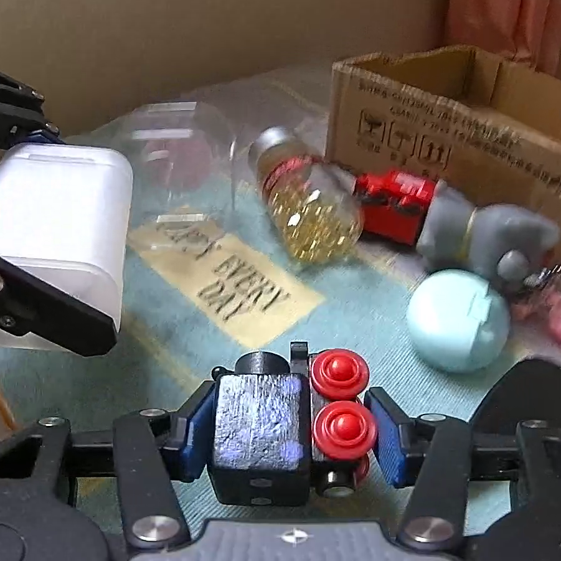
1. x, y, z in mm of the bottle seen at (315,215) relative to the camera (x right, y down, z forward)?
(12, -38, 242)
